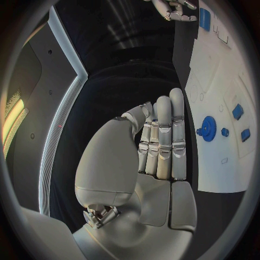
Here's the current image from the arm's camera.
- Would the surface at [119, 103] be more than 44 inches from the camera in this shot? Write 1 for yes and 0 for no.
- 0
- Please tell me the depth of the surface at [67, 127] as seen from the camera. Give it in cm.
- 88.8 centimeters.
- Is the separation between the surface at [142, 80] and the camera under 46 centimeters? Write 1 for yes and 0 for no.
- 0
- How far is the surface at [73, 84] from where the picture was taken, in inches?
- 42.9 inches.
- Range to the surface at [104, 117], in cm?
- 69.5 centimeters.
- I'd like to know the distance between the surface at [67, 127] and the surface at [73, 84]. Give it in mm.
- 727 millimeters.
